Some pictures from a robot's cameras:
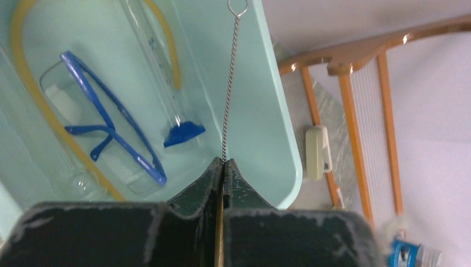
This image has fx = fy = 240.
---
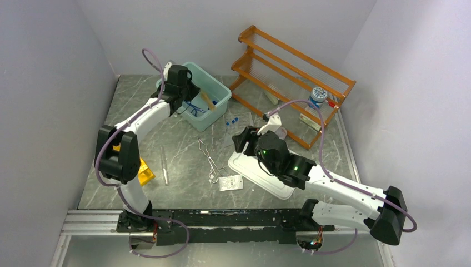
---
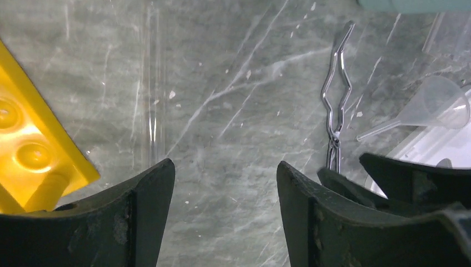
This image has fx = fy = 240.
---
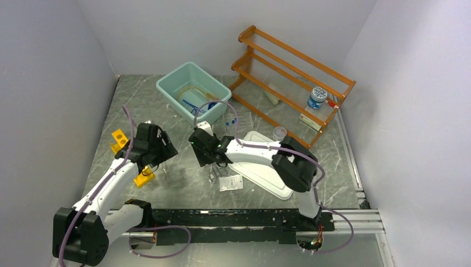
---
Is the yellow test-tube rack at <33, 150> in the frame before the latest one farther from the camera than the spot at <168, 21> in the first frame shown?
No.
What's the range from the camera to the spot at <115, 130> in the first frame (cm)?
25.0 cm.
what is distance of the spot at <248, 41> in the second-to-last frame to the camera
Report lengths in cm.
19.8 cm.
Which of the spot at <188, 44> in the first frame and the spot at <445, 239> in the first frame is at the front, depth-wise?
The spot at <188, 44> in the first frame.
